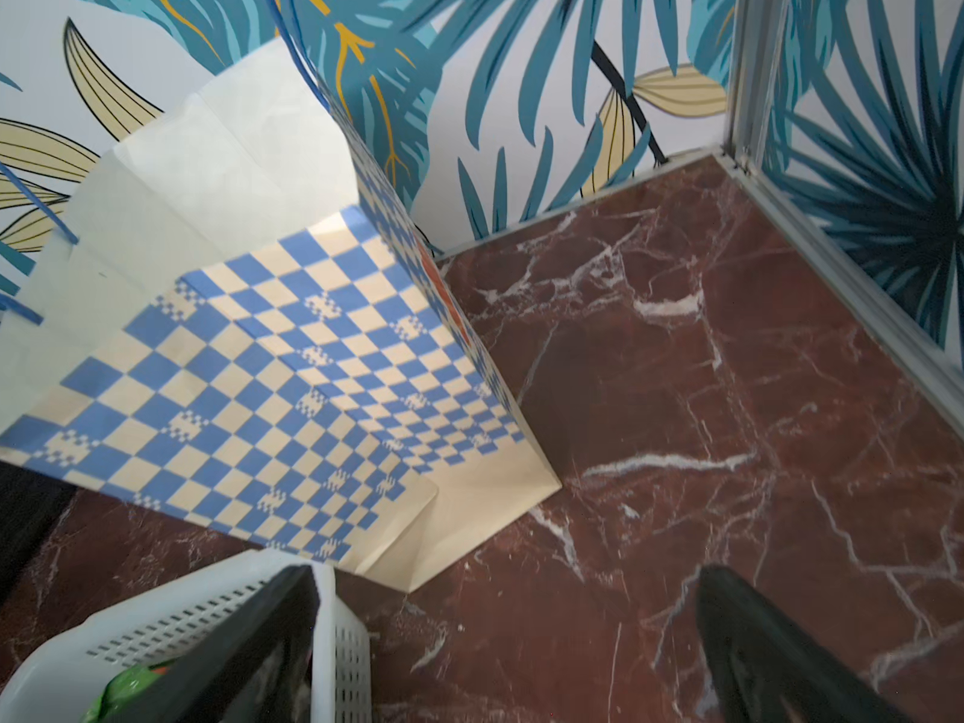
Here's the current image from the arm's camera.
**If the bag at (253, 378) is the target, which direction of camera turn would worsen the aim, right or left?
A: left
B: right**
B

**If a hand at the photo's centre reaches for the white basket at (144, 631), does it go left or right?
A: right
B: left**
B

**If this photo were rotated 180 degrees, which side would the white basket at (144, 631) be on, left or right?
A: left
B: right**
B

